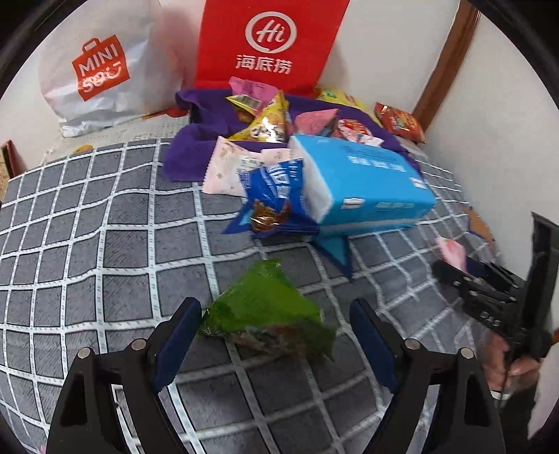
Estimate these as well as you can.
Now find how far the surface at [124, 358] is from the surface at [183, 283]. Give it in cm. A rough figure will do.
8cm
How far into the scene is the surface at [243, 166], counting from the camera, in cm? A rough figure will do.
17cm
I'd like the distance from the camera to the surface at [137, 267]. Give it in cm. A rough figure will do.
13cm
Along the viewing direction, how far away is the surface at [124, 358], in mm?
55mm
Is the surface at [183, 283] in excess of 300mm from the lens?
no
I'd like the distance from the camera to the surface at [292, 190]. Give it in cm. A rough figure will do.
15cm
